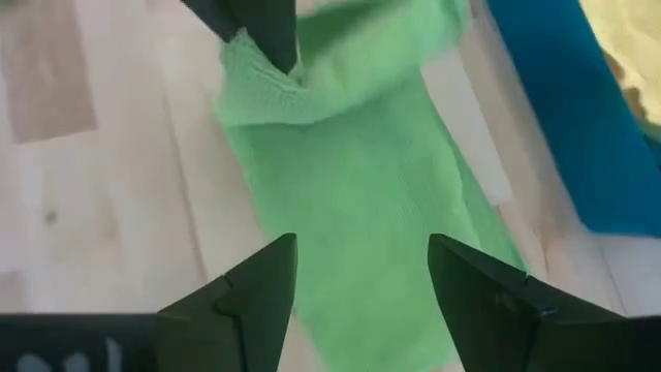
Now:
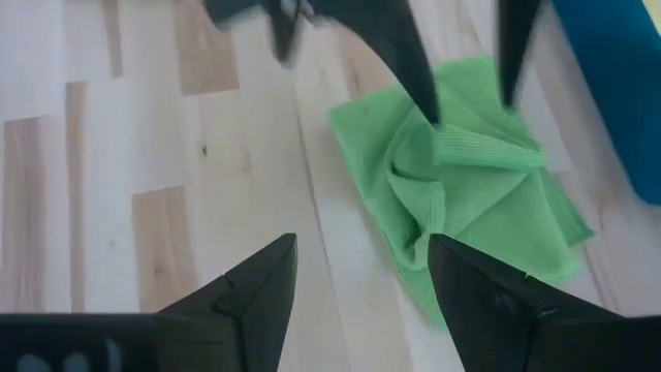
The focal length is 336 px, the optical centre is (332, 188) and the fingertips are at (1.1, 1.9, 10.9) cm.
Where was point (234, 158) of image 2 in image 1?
[97, 220]
